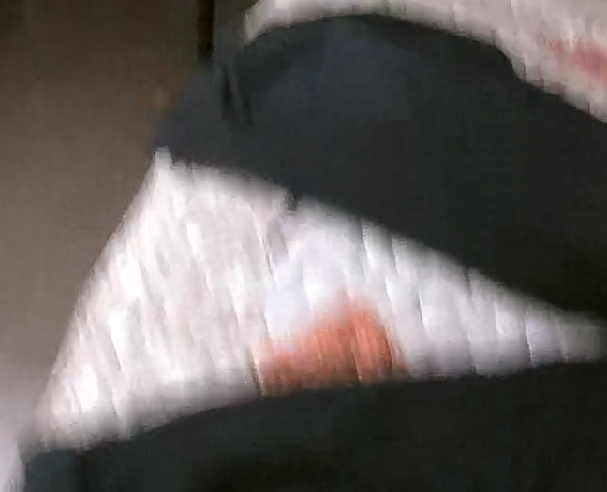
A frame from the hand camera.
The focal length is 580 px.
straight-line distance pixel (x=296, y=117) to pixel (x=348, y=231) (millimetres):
68
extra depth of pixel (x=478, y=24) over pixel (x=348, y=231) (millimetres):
111
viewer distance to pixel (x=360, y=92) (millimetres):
273
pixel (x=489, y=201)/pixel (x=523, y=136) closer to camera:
pixel (x=489, y=201)
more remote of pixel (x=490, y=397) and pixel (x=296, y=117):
pixel (x=296, y=117)
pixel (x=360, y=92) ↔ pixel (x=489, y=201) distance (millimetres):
85
